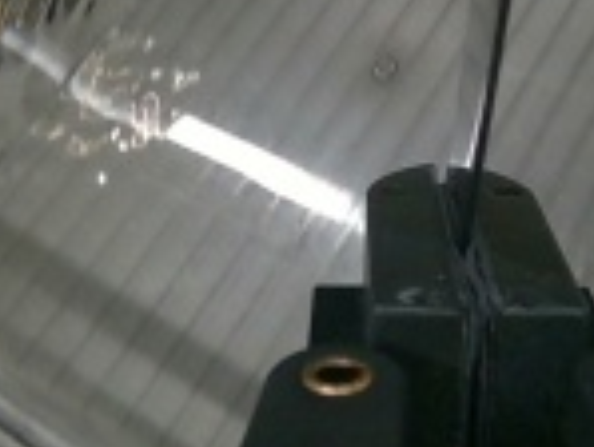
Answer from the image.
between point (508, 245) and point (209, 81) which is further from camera Point (209, 81).
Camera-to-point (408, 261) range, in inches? 3.4 inches.
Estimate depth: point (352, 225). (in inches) 9.1 inches.
